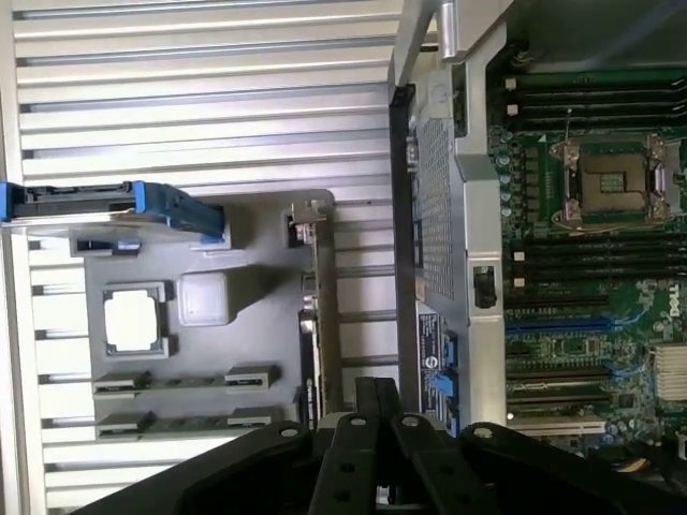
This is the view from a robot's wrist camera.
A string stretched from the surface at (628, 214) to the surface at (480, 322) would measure 23.4 cm.
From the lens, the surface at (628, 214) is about 34.3 cm away.
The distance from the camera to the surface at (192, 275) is 22.6 cm.
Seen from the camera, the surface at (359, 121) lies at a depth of 36.7 cm.
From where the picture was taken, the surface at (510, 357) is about 34.6 cm away.
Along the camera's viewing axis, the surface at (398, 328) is 35.4 cm out.
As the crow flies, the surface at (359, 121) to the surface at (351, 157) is 3.1 cm.
